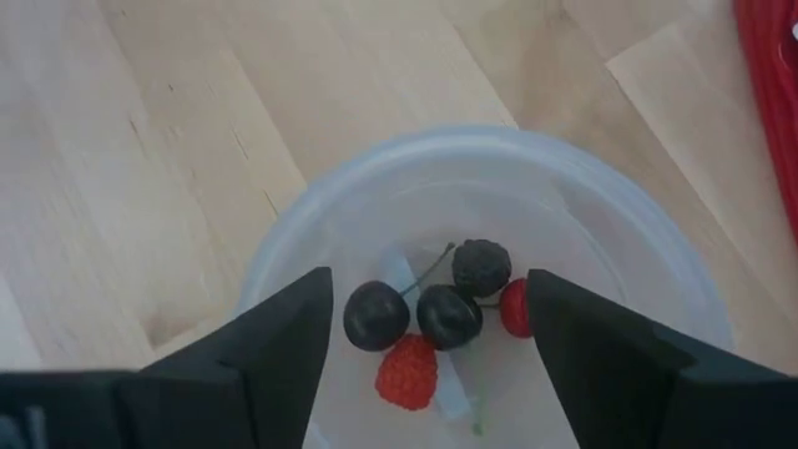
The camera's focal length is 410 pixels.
the dark round berry near x=480, y=263 aperture needed = 0.9 inches
estimated width of the red strawberry near x=405, y=382 = 0.8 inches
